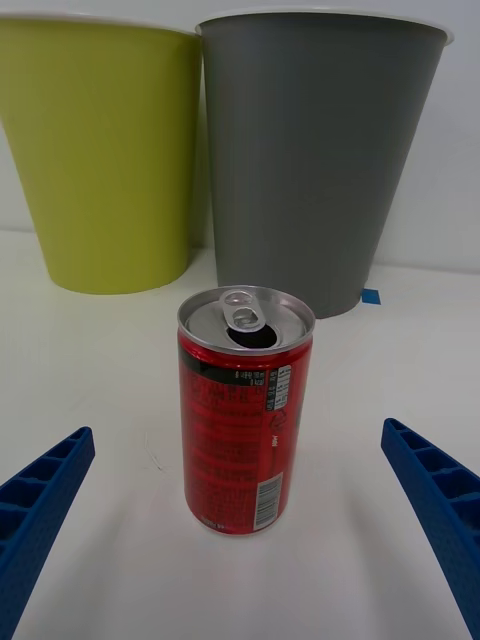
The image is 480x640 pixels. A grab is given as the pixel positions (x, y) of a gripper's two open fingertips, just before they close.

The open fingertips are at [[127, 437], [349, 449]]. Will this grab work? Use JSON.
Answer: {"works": false, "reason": "slips"}

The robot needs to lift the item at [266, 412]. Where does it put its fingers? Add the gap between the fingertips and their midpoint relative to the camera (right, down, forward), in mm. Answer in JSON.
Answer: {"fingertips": [[152, 370], [333, 381]], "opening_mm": 75, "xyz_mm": [3, 22, 162]}

